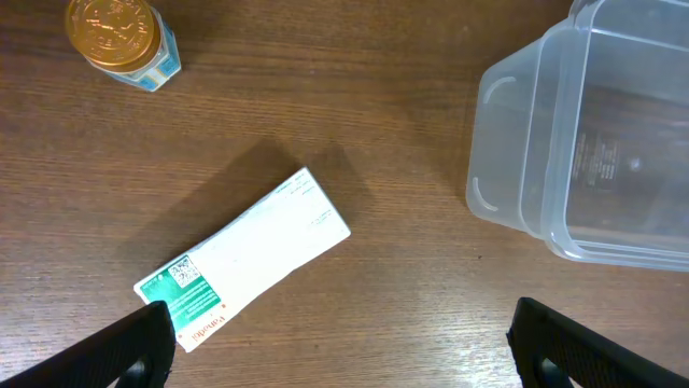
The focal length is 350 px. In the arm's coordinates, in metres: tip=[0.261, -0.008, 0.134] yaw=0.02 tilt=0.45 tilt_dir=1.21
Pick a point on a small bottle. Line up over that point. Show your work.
Small bottle: pixel (121, 33)
Where the gripper would land: (310, 243)
Gap right in the image ≈ -0.092 m
Gap up in the image ≈ 0.107 m
Image right, in the arm's axes = (cos(yaw), sin(yaw)) = (cos(0.02), sin(0.02)) = (1.000, 0.020)
Image up, in the arm's axes = (-sin(yaw), cos(yaw)) = (-0.020, 1.000)
Move = gap right * image right + gap up * image up = -0.092 * (1.000, 0.020) + 0.107 * (-0.020, 1.000) = (-0.094, 0.105) m
New position = tip + move = (0.261, -0.008) + (-0.094, 0.105) = (0.167, 0.097) m
Length of the move = sqrt((-0.094)^2 + 0.105^2) = 0.141 m
Lined up before the move (within 0.02 m)? 0.141 >= 0.02, so no
